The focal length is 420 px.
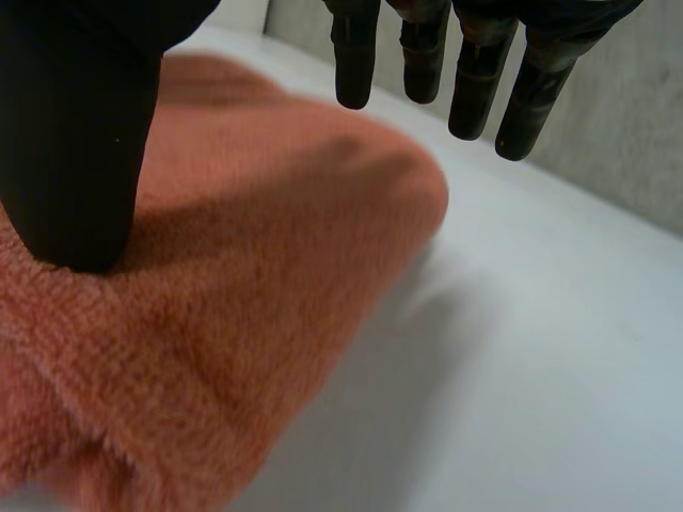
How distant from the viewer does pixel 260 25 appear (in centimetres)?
82.5

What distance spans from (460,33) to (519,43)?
0.288 feet

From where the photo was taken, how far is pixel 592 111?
1.724 ft

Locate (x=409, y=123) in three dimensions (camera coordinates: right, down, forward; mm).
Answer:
(99, -180, 585)

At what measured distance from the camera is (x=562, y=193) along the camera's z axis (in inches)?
20.19

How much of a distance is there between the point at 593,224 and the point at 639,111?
165 millimetres

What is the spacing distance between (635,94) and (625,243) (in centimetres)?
19.6

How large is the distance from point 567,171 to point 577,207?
9.6cm

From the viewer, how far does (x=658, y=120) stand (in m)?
0.486

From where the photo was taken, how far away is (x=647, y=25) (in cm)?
47.4

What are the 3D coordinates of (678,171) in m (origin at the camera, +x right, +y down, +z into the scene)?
(0.397, -0.095, 0.485)

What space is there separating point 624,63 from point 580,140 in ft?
0.314

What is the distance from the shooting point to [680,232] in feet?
1.625

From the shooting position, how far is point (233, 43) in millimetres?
690

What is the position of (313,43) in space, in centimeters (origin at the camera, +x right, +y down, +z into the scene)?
(-4.6, -39.3, 78.6)

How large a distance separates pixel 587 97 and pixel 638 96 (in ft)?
0.177

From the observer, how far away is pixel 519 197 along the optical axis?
0.454 meters

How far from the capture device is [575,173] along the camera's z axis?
1.818 feet
